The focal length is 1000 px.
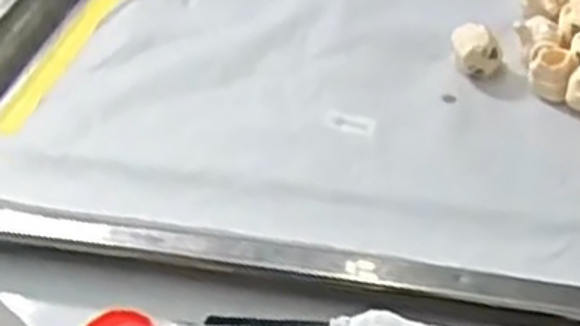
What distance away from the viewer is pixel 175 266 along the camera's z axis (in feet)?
1.130

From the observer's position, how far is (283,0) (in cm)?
48.1

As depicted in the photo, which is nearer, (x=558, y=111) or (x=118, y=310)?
(x=118, y=310)

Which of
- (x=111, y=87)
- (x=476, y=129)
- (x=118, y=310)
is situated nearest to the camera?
(x=118, y=310)

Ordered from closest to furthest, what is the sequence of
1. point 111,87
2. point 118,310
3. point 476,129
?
1. point 118,310
2. point 476,129
3. point 111,87

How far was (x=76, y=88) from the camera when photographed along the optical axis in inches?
17.37

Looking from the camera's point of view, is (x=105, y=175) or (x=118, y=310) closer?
(x=118, y=310)

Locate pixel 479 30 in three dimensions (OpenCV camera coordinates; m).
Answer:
(0.080, -0.056, 0.416)

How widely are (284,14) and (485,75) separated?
10.7cm

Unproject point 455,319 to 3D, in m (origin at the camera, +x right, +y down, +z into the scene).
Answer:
(0.053, 0.050, 0.320)

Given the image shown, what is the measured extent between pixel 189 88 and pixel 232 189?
66mm

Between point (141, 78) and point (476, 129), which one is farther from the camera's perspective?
point (141, 78)

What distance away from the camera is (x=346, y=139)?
0.399 metres

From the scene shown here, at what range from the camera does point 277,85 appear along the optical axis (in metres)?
0.434

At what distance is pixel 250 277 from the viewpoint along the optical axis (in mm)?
338

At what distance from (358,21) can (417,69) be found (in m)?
0.046

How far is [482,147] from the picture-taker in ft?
1.272

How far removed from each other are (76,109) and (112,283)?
103mm

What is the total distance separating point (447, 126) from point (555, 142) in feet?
0.142

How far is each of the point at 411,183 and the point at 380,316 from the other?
0.257 feet

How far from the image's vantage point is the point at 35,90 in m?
0.450

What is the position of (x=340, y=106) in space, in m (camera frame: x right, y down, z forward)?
(0.021, -0.023, 0.415)

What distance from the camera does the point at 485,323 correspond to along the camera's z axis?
0.317 m
